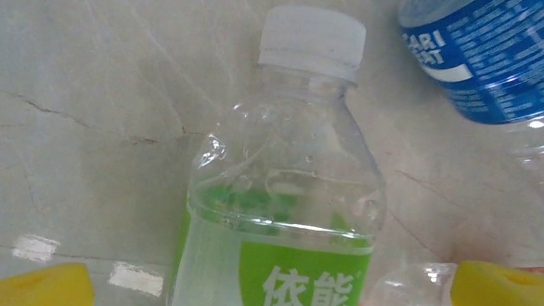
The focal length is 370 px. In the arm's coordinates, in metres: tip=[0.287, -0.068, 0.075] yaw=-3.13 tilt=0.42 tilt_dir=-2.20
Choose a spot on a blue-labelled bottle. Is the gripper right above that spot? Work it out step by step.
Blue-labelled bottle: pixel (497, 31)
Spot straight below the gripper: (270, 279)
Error right in the image ≈ 0.067 m
Error up in the image ≈ 0.064 m
Image right, in the arm's axes = (cos(yaw), sin(yaw)) = (cos(-3.13), sin(-3.13)) = (-1.000, -0.012)
Image up, in the arm's axes = (-sin(yaw), cos(yaw)) = (0.012, -1.000)
Move = error right * image right + error up * image up = 0.067 * (-1.000, -0.012) + 0.064 * (0.012, -1.000) = (-0.066, -0.065) m
Target = tip + move = (0.287, -0.068) + (-0.066, -0.065) = (0.221, -0.133) m
Distance to move = sqrt((-0.066)^2 + (-0.065)^2) = 0.093 m
Lined up (within 0.02 m)? 0.093 >= 0.02, so no
